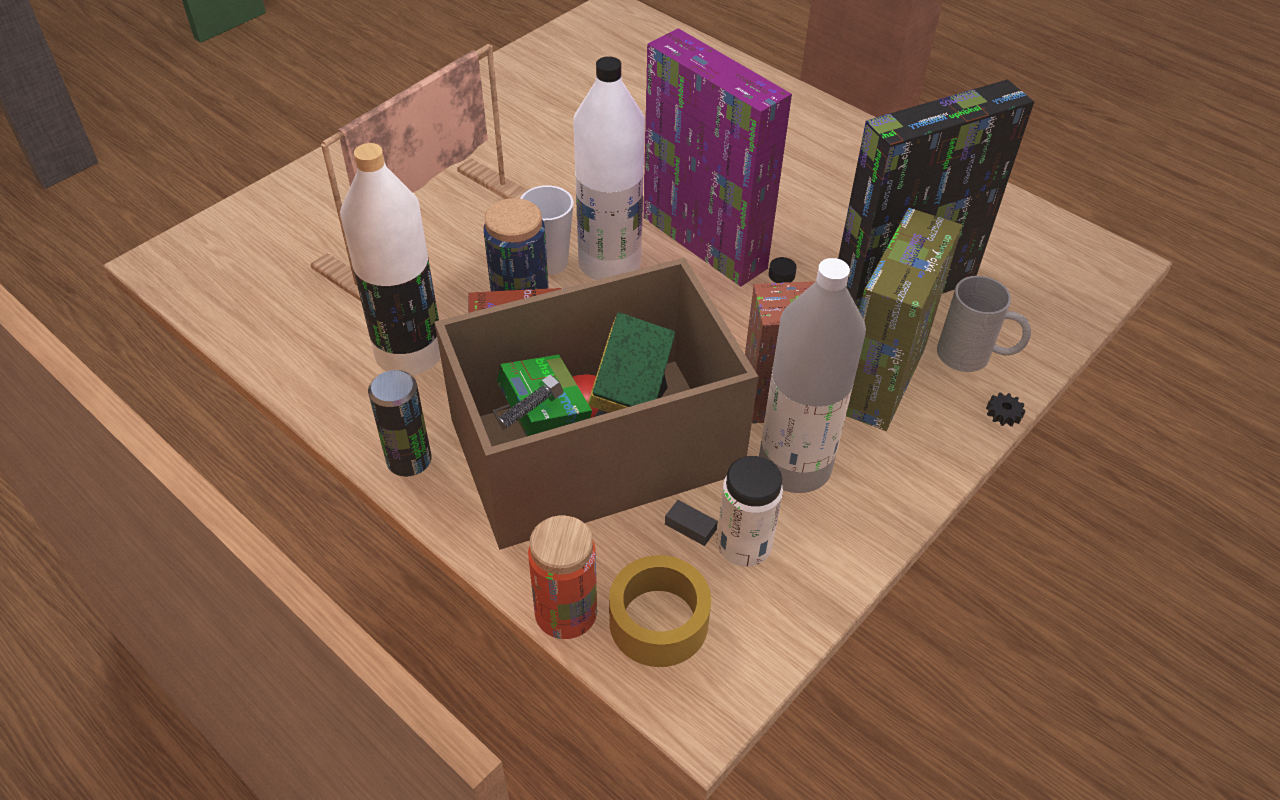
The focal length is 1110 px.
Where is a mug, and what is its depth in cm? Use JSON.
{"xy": [975, 328], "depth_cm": 136.5}
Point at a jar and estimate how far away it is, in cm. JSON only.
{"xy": [515, 246], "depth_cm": 137.4}
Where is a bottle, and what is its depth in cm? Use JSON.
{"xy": [390, 265], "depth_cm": 126.4}
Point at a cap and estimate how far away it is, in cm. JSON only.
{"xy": [782, 270], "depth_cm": 151.7}
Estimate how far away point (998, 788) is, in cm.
179.7
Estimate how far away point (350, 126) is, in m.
1.339
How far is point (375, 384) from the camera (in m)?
1.215
